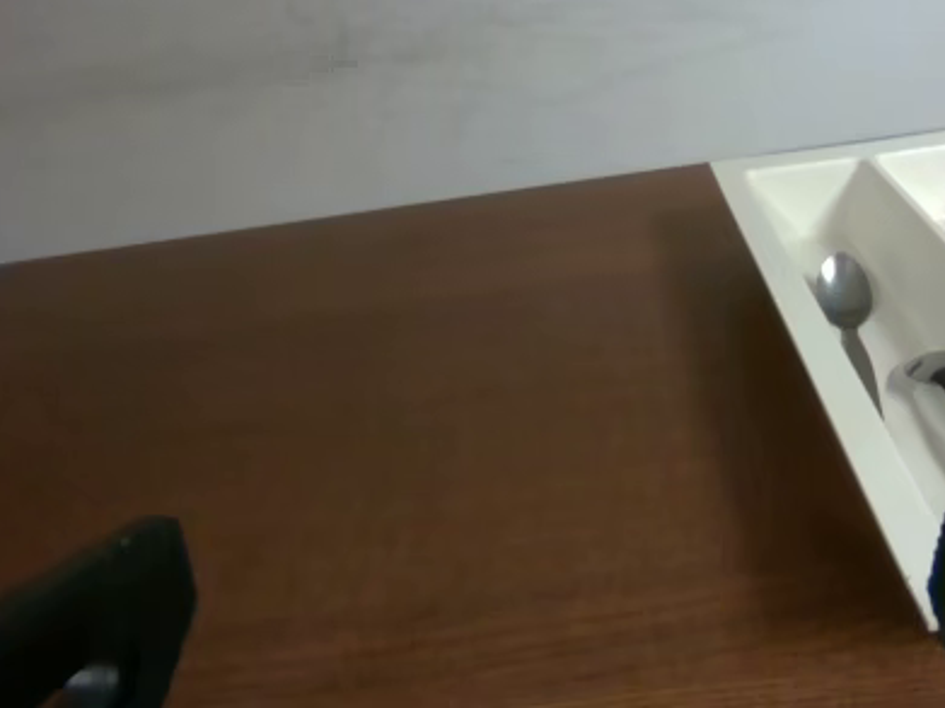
**Question:** How far do I need to slide sideways to line up with the shiny metal utensil near (842,274)? No need to be exact.
**Answer:** right: 151 millimeters

**Question:** How far must the jaws travel forward to reach the level of the shiny metal utensil near (842,274)? No need to be exact.
**Answer:** roughly 317 millimeters

